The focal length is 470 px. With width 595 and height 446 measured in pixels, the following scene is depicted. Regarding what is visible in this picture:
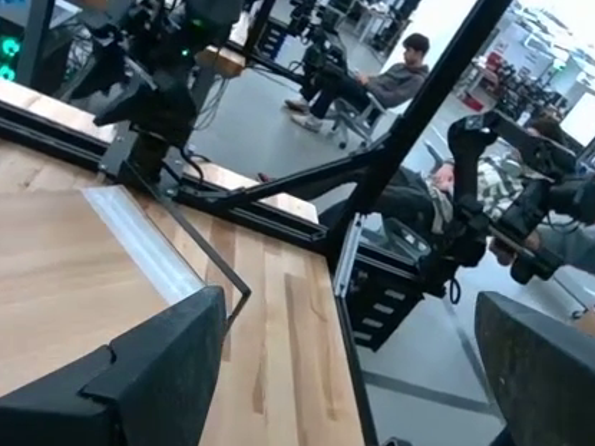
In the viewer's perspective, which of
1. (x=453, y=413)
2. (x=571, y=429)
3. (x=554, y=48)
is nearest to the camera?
(x=571, y=429)

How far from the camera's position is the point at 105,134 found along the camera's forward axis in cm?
85.0

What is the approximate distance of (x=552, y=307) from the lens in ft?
12.280

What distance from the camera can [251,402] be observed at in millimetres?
554

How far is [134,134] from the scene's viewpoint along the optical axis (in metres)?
0.808

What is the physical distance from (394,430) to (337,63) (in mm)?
1515

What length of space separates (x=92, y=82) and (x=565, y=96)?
199.18 inches

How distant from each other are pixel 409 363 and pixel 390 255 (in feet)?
5.052

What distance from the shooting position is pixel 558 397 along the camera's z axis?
0.244 feet

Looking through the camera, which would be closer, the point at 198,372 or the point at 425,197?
the point at 198,372

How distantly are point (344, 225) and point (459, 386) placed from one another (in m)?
1.876

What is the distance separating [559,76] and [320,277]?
4826 millimetres

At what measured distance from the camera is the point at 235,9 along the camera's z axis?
20.84 inches

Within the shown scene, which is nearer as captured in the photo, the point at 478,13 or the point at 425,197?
the point at 478,13

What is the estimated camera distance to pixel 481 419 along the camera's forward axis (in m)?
2.233

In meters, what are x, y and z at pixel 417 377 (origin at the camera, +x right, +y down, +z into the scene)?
(0.601, 0.772, 2.267)

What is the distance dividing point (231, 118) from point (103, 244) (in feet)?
10.597

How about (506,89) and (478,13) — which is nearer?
(478,13)

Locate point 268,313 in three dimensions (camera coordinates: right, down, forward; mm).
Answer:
(-42, 136, 697)

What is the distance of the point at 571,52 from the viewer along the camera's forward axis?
4518mm

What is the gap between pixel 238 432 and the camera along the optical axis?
1.679ft

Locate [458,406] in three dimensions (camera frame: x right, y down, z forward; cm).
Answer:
(79.4, 90.7, 223.3)

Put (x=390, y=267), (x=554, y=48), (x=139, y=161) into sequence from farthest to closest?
(x=554, y=48)
(x=390, y=267)
(x=139, y=161)
